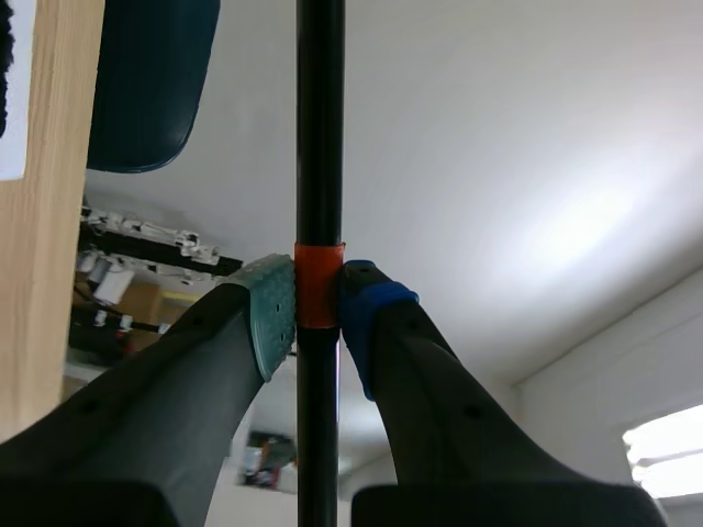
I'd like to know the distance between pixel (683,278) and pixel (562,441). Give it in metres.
Close to 1.135 metres.

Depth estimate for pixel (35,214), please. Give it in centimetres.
39.3 centimetres or so.

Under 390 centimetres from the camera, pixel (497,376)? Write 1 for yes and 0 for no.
1

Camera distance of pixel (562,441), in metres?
Maybe 2.426 metres.

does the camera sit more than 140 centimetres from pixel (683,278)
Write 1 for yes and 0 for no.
1

